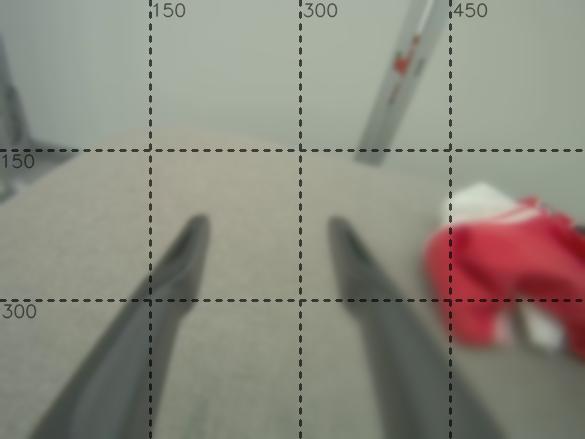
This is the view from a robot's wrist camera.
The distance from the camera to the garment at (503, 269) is 21.7 centimeters.
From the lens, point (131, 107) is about 73.7 centimeters away.
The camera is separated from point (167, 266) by 7.9 centimeters.
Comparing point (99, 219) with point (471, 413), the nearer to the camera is point (471, 413).
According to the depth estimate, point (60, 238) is 21.7 centimeters from the camera.
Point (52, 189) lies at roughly 27.0 centimeters from the camera.
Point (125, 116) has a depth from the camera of 75.2 centimeters.
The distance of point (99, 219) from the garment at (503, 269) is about 31.4 centimeters.
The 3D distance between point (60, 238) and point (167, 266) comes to 20.4 centimeters.
